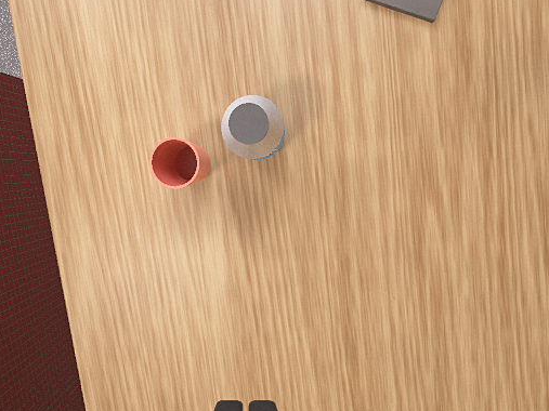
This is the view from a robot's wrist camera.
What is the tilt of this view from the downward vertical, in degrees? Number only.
5
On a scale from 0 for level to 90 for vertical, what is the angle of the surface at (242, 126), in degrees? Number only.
0
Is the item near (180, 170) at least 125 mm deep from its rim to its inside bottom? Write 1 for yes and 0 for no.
0
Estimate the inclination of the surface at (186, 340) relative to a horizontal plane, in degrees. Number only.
0
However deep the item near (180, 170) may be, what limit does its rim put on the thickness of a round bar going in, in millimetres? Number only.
39
